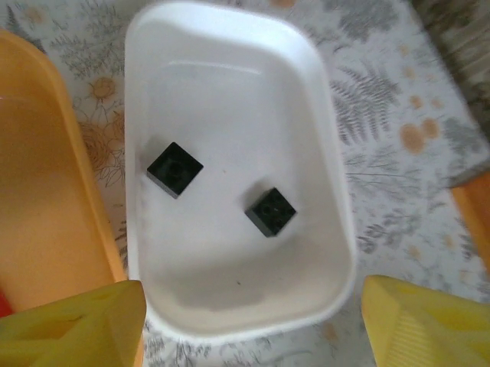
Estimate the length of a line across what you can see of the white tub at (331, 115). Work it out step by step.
True size: about 16.3 cm
Edge pixels: (126, 176), (344, 168)
Apparent size = sqrt((344 - 126)^2 + (176 - 168)^2) = 218 px
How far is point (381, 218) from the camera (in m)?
0.327
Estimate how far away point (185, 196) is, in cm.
25.4
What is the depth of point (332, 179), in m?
0.247
